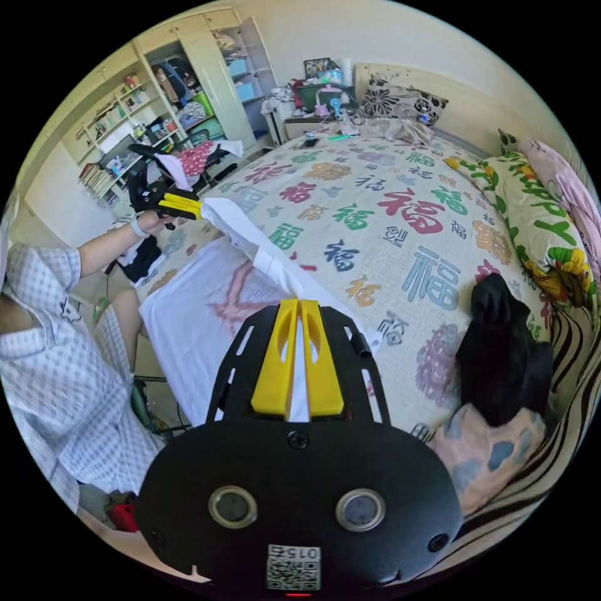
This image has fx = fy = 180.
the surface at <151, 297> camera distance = 487 mm
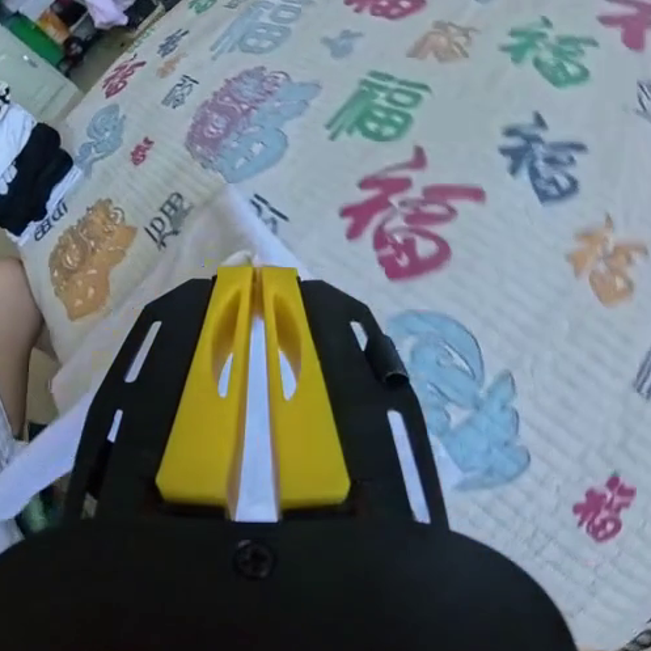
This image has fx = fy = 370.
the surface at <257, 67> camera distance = 419 mm
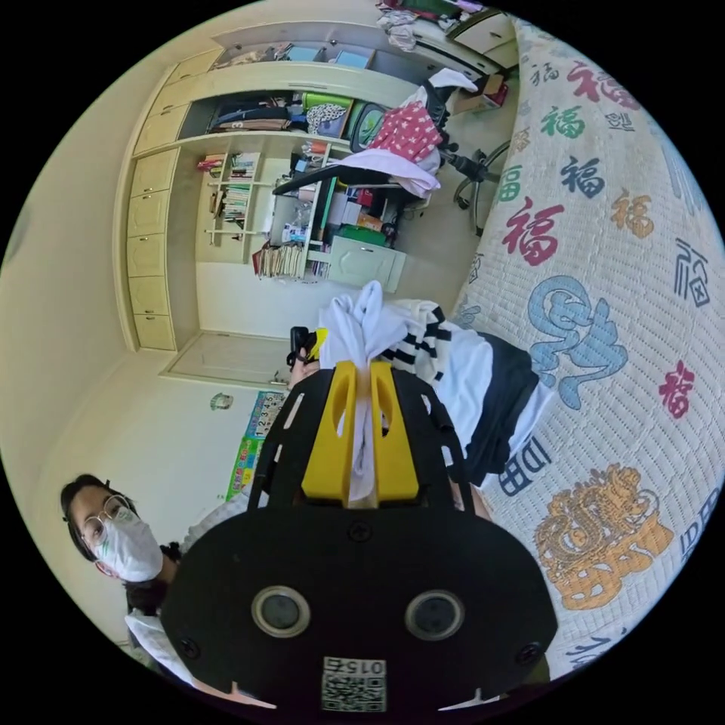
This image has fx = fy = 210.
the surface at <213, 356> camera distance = 1930 mm
